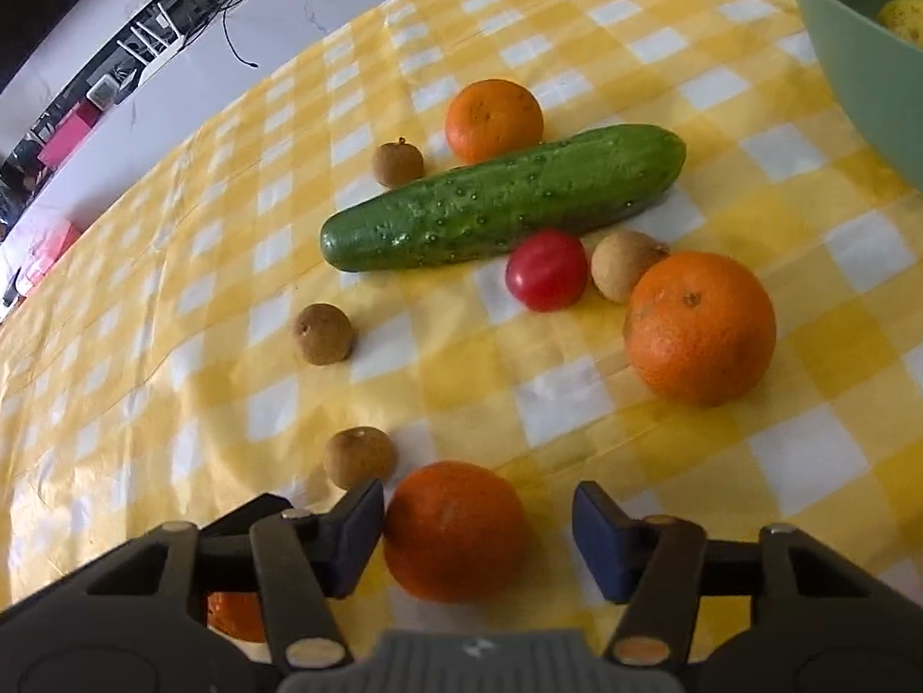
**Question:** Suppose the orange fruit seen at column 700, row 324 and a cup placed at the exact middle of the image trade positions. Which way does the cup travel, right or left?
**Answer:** Right.

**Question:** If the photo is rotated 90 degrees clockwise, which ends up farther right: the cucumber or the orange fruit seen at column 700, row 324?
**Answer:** The cucumber.

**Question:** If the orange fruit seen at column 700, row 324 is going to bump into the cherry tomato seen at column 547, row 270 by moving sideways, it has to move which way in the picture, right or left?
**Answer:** Left.

